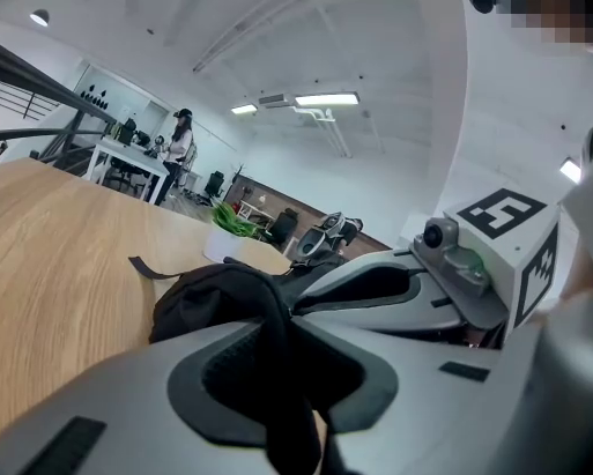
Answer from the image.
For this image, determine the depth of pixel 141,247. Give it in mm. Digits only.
279
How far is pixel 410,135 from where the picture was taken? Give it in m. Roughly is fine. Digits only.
2.50
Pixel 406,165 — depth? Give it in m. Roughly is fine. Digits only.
2.87
